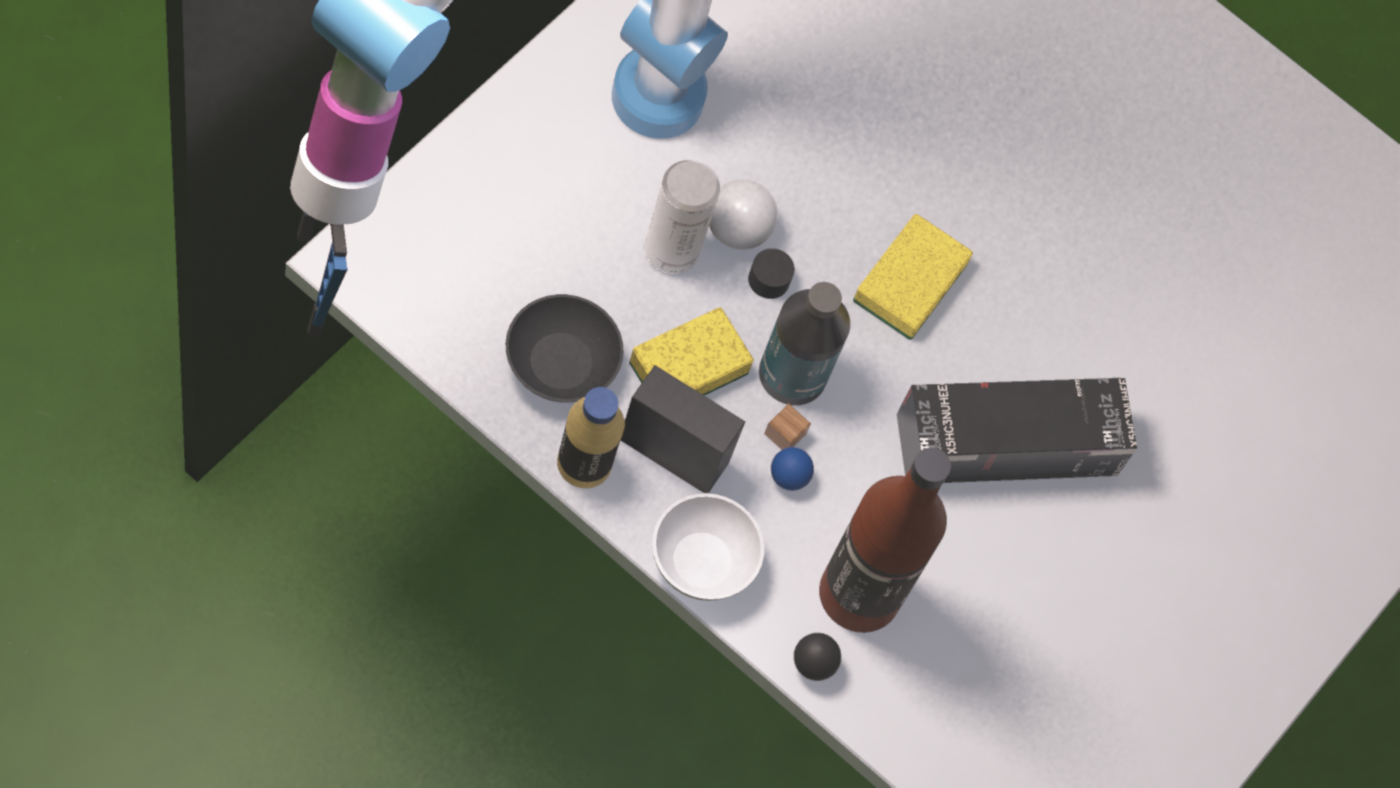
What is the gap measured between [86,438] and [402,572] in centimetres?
39.5

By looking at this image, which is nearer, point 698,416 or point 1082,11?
point 698,416

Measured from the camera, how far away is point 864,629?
2584mm

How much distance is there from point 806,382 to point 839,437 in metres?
0.072

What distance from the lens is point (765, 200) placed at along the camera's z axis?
2.688 metres

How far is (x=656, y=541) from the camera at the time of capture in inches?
100.96

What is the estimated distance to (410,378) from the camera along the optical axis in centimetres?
264.8

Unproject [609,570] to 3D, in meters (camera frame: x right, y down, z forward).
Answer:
(-0.105, 0.205, 3.344)

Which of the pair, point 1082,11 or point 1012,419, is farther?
point 1082,11

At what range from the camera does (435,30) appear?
2104 mm

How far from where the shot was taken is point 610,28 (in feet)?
9.228

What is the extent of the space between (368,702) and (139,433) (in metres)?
0.417

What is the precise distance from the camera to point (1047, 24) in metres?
2.889

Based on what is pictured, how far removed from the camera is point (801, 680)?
256.5 cm

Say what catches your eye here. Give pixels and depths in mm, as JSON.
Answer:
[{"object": "ball", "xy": [792, 468], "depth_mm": 2606}]

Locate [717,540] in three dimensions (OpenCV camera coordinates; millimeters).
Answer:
(16, 132, 2603)

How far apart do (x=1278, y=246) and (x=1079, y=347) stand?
241 millimetres

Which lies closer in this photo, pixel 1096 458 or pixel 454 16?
pixel 1096 458
